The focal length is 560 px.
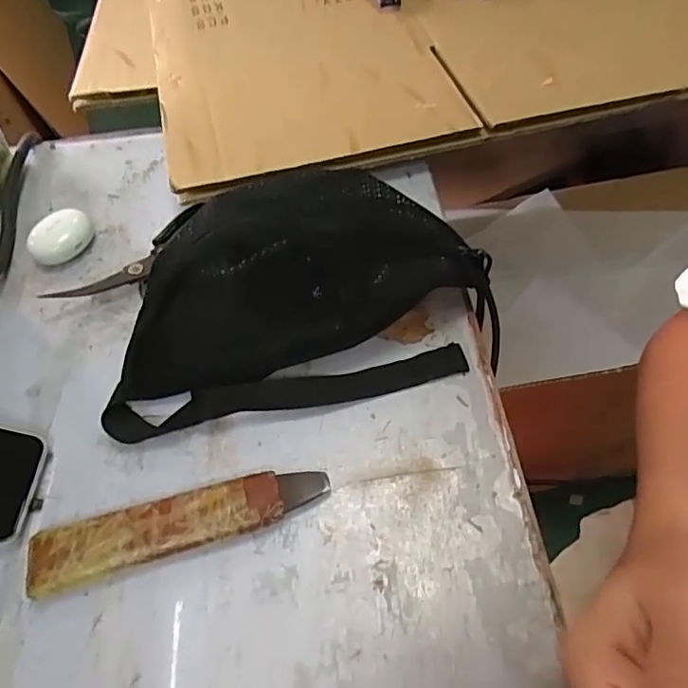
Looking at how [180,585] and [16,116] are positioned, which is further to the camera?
[16,116]

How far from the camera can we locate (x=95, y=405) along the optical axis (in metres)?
0.42

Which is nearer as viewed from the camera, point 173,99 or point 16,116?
point 173,99

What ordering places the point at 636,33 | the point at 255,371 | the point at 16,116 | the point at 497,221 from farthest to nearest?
the point at 16,116, the point at 497,221, the point at 636,33, the point at 255,371

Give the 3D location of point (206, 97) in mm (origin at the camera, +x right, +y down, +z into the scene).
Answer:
(-145, -260, 585)

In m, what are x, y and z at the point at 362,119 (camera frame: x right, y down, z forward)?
(0.018, -0.224, 0.556)

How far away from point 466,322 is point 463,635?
22.0 cm

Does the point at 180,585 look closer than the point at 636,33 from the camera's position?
Yes

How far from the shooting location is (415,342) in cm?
42.9

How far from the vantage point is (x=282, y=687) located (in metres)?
0.31

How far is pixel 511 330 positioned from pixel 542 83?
46.5 centimetres

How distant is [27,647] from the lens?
331 mm

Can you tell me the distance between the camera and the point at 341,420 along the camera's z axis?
0.40 m

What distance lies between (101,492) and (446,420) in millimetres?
243

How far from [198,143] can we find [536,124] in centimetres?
31.9

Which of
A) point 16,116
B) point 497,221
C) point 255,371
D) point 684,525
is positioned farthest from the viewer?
point 16,116

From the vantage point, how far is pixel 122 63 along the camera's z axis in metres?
0.64

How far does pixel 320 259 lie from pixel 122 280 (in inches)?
7.51

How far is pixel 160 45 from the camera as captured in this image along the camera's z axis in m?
0.63

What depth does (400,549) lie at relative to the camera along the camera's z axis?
34.7 cm

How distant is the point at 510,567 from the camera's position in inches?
13.34

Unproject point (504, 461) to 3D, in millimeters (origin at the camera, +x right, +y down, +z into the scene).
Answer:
(108, 80, 375)

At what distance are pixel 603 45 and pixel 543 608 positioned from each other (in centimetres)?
63.3
